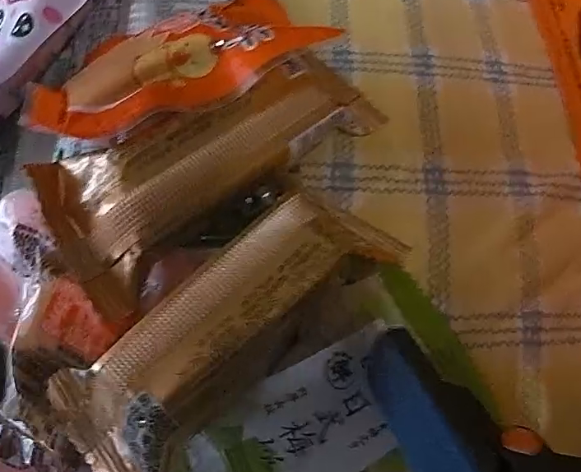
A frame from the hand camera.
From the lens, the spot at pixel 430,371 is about 97mm away.
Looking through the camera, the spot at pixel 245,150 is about 111mm away.
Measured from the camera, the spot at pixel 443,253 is 143mm away.
